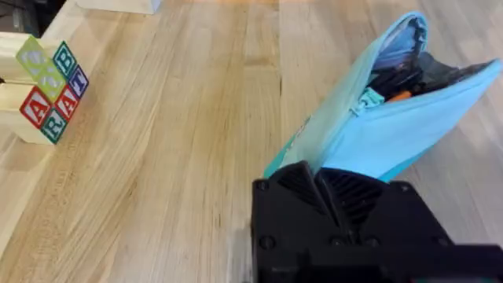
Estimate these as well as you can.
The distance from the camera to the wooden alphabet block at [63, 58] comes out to 11.4 inches.
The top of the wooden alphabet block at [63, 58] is 2.2 inches above the table.
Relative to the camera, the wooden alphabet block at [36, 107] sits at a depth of 10.3 inches.
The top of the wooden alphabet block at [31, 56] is 3.4 inches above the table.
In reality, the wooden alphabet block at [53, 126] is 0.8 inches wide.
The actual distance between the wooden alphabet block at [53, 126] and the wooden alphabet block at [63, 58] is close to 2.8 inches.
